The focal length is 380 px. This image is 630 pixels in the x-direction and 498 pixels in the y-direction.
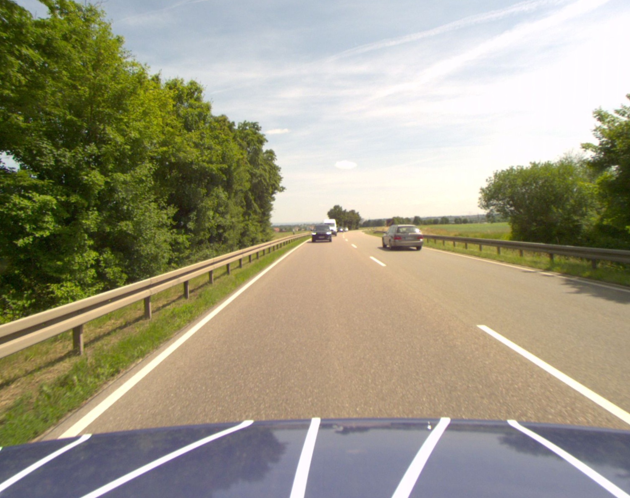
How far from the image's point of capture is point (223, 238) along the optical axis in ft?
63.9

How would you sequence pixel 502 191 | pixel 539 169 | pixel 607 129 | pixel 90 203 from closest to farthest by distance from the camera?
pixel 90 203 → pixel 607 129 → pixel 539 169 → pixel 502 191

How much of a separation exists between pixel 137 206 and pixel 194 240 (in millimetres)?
5004

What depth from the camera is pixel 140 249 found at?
35.1 feet

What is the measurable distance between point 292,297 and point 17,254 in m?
5.89

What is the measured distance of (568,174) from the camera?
100ft

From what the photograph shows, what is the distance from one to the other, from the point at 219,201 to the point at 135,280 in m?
7.64

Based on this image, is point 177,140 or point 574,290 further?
point 177,140

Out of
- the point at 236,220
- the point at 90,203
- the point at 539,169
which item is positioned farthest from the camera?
the point at 539,169

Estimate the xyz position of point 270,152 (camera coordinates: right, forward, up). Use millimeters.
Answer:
(-3457, 28549, 7335)

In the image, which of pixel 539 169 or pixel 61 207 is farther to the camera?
pixel 539 169

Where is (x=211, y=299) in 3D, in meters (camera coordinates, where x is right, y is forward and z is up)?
(-2.30, 8.56, -1.10)

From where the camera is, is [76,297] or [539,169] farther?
[539,169]

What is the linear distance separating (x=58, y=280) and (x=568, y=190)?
33.7 m

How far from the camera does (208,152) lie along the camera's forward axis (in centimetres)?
1639

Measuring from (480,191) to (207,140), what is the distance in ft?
98.5

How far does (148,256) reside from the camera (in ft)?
34.5

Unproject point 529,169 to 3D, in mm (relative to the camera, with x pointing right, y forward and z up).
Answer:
(18026, 31847, 6773)

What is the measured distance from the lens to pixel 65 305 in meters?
8.32

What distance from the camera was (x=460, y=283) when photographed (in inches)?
408

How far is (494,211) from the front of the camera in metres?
35.8

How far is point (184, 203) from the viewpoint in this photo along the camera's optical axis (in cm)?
1445

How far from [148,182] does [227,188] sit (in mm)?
7246
